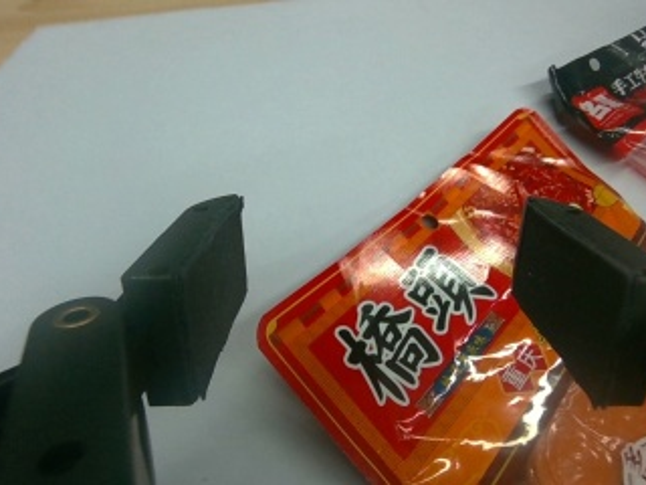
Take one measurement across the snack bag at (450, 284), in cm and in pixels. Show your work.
Physical size ≈ 9.1 cm
Opposite edges: (394, 217), (554, 409)
Size in the image = sqrt((554 - 394)^2 + (409 - 217)^2) = 250 px
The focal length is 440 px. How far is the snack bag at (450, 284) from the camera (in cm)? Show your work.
Depth = focal length * physical size / size in the image = 440 * 9.1 / 250 = 16.0 cm
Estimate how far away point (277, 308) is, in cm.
14.0
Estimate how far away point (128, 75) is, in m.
0.219
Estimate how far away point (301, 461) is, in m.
0.135
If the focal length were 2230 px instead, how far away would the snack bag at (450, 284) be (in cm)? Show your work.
Depth = focal length * physical size / size in the image = 2230 * 9.1 / 250 = 81.2 cm
